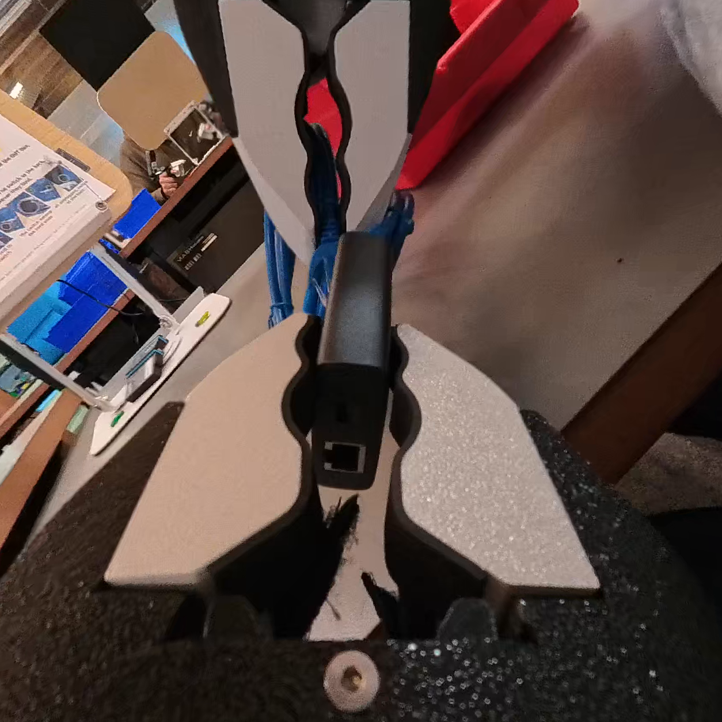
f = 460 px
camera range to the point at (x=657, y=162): 17.4 cm.
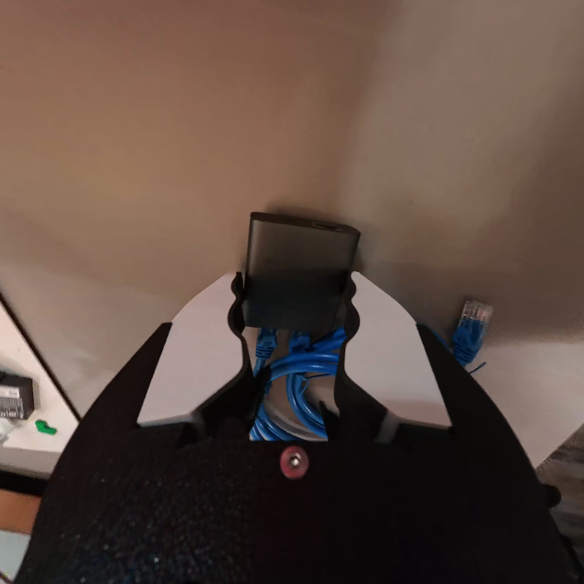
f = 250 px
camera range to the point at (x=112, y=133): 12.2 cm.
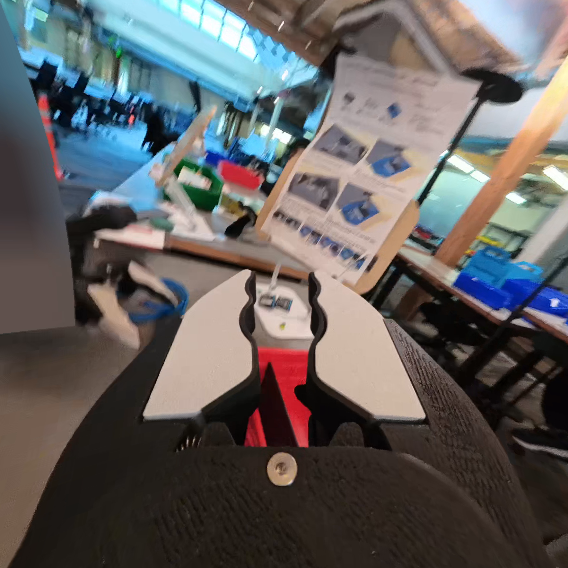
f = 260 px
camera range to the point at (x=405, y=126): 54.6 cm.
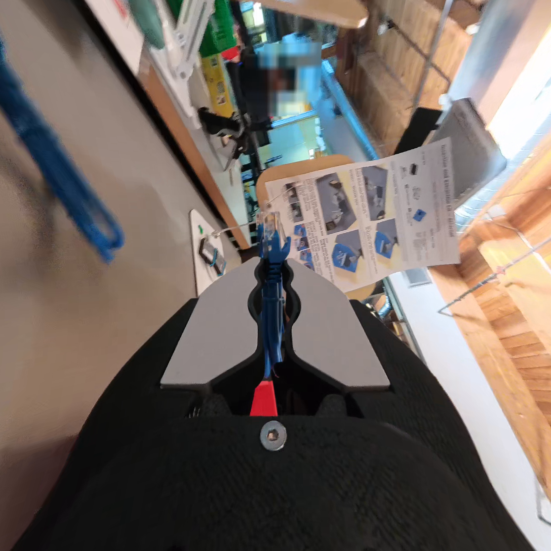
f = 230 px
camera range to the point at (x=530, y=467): 275.4 cm.
